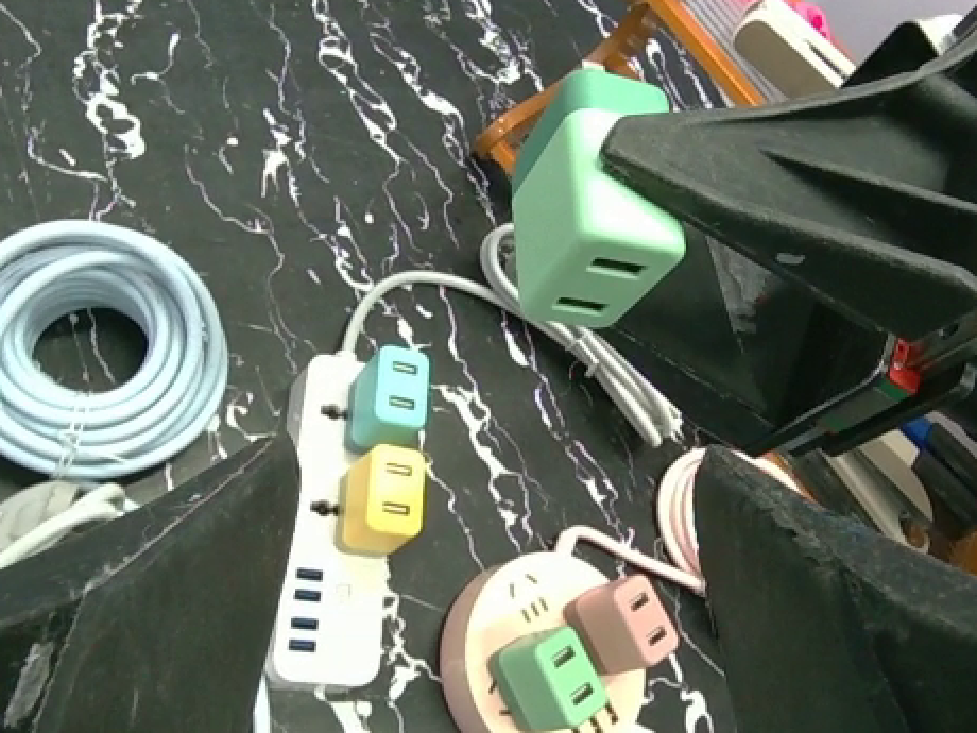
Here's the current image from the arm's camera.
Query: If the image were mirrored left-to-right, which side would the white power strip @ (x=330, y=619) be on relative to the plug @ (x=623, y=621), right or left? Return JSON.
Result: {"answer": "right"}
Query: From the camera's perspective, should a hand pushing the plug @ (x=623, y=621) sideways away from the gripper start on its right or left side? Return JSON.
Result: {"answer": "left"}
